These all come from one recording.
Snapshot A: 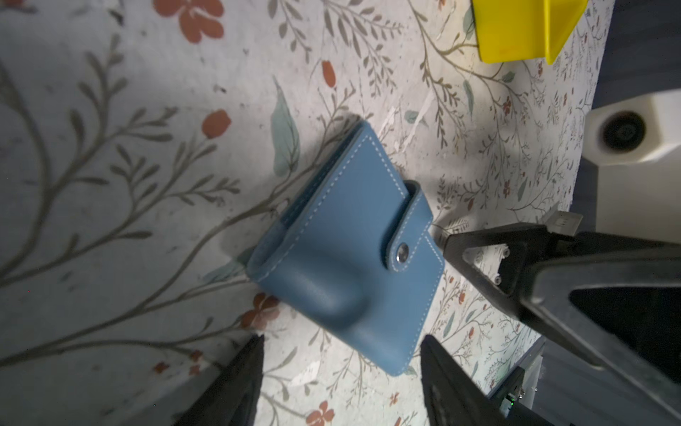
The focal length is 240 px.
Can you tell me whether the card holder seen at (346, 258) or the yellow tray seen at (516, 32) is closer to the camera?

card holder

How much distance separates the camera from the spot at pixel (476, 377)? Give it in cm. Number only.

28

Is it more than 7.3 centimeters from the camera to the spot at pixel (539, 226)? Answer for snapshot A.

Yes

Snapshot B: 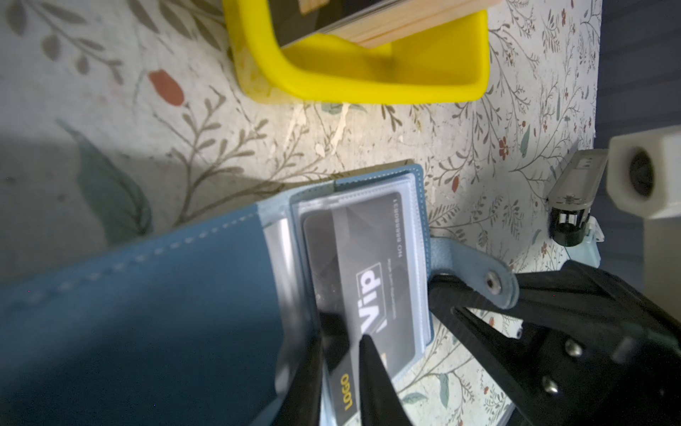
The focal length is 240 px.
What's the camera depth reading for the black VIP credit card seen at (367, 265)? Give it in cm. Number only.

10

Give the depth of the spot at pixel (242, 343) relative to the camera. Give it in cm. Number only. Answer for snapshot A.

9

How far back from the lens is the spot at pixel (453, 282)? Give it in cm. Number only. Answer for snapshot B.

13

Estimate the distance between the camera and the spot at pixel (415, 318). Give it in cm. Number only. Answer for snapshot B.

12

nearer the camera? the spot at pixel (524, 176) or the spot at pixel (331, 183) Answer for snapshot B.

spot at pixel (331, 183)

